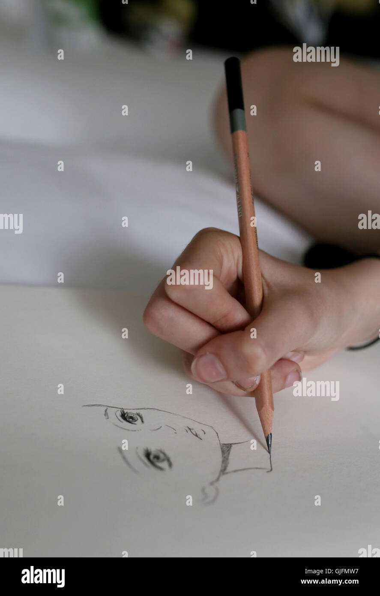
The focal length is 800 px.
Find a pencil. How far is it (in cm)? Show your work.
Pixel: (248, 230)
Opposite edges: (233, 57), (269, 453)
Size in the image = √((269 − 233)² + (453 − 57)²) = 398 px
Actual size ≈ 16.5 cm
Distance from the camera = focal length × actual size ÷ size in the image = 800 × 16.5 ÷ 398 = 33.2 cm
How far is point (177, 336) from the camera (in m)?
0.33
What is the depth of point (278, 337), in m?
0.32
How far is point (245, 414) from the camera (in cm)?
33.9
